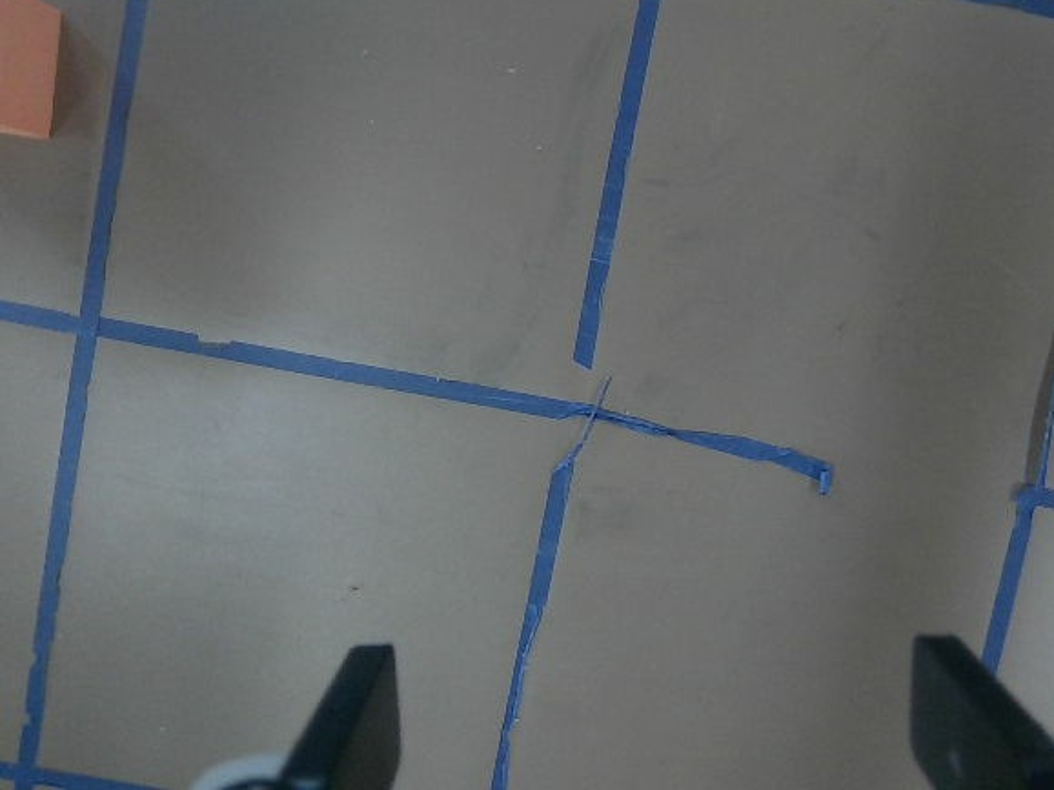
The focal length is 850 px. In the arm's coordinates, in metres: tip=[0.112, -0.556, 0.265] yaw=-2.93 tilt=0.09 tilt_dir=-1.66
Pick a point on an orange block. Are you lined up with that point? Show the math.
Orange block: at (30, 24)
Going straight down, the gripper lands at: (601, 461)
Offset right in the image ≈ -0.259 m
Offset up in the image ≈ 0.213 m
Image right, in the arm's axes = (cos(yaw), sin(yaw)) = (cos(-2.93), sin(-2.93)) = (-0.978, -0.210)
Image up, in the arm's axes = (-sin(yaw), cos(yaw)) = (0.210, -0.978)
Move = offset right * image right + offset up * image up = -0.259 * (-0.978, -0.210) + 0.213 * (0.210, -0.978) = (0.298, -0.154) m
Goal = tip + move = (0.112, -0.556) + (0.298, -0.154) = (0.410, -0.710) m
Distance to move = sqrt(0.298^2 + (-0.154)^2) = 0.335 m
Lined up (within 0.02 m)? 0.335 >= 0.02, so no
